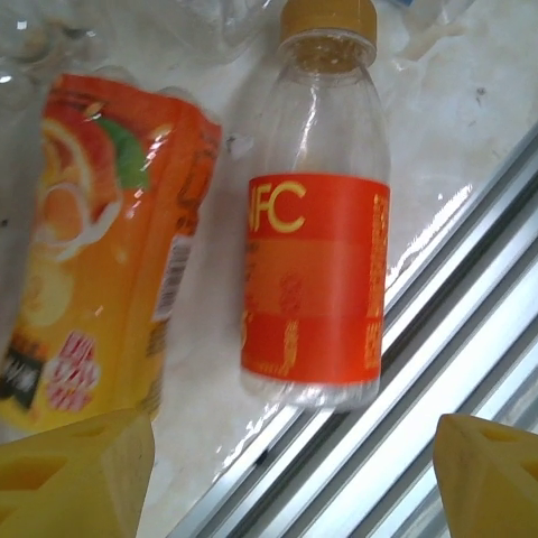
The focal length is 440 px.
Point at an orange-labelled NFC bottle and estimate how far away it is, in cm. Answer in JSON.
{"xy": [315, 280], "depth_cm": 15.6}
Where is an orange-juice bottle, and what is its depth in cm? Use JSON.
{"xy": [108, 247], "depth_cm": 14.8}
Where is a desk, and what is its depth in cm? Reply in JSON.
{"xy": [466, 123], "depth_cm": 21.7}
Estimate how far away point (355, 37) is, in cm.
16.7
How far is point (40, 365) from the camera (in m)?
0.15
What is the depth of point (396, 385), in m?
0.23
